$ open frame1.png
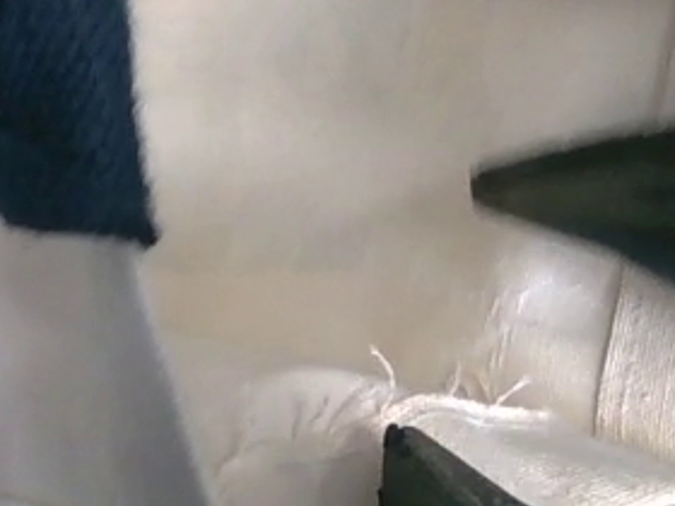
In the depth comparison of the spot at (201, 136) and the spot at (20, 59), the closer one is the spot at (20, 59).
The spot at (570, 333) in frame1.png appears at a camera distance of 20.5 cm.
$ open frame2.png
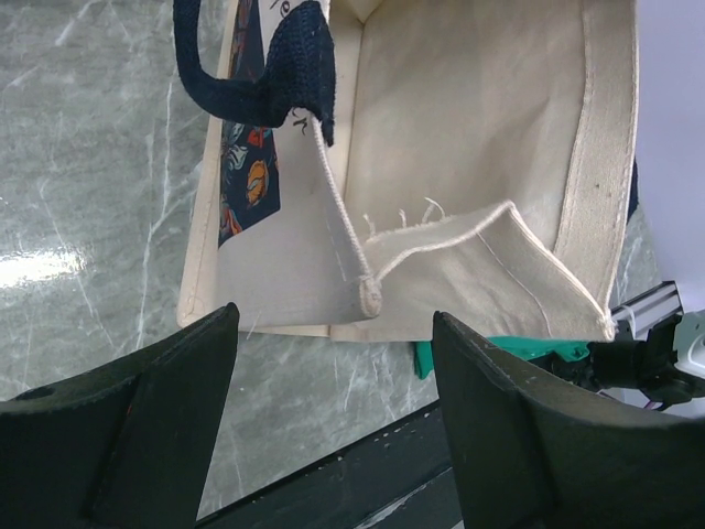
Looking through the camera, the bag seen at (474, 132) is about 31.3 cm away.
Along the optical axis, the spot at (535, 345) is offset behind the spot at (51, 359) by 20.4 cm.
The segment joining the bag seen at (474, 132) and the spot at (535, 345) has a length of 28.4 cm.
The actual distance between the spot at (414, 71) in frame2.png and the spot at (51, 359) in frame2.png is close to 35.8 cm.
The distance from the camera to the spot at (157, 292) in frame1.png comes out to 31.8 cm.
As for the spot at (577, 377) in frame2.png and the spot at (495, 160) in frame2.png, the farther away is the spot at (577, 377) in frame2.png.
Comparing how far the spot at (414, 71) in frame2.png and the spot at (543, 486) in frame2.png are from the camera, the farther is the spot at (414, 71) in frame2.png.
